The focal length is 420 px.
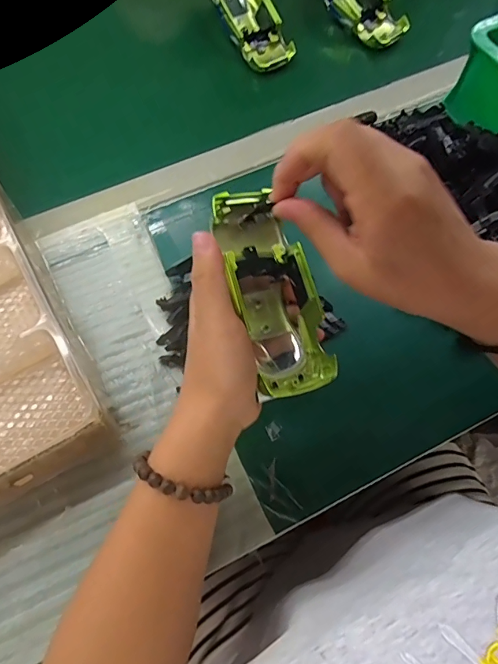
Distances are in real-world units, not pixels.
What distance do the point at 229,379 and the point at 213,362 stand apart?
0.043ft

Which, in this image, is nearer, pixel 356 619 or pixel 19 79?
pixel 356 619

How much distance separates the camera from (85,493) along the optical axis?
1.001 feet

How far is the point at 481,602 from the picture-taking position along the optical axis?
0.194m

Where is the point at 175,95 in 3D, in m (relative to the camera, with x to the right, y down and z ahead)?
(-0.133, -0.426, 0.751)

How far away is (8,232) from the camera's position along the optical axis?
32.1 cm

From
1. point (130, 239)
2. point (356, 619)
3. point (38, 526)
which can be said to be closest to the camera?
point (356, 619)

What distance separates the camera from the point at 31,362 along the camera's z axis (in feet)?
1.081

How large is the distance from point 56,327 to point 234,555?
202 mm

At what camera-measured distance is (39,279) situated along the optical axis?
31.9cm

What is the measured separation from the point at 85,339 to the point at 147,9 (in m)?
0.628

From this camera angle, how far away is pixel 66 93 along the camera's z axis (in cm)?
74.1

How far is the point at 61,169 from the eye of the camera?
0.796 meters

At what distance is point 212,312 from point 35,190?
728mm

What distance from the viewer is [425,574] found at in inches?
8.82

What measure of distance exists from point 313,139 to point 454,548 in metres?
0.222

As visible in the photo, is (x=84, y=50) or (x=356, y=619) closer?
(x=356, y=619)

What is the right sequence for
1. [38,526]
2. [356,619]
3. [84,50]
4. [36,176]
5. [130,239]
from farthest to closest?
1. [36,176]
2. [84,50]
3. [130,239]
4. [38,526]
5. [356,619]

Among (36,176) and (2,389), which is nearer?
(2,389)

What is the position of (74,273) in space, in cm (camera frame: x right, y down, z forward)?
(-15.3, -5.1, 36.4)

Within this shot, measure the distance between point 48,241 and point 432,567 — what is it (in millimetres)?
376

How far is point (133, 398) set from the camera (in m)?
0.327

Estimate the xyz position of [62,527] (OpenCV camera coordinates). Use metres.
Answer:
(-0.132, 0.138, 0.297)
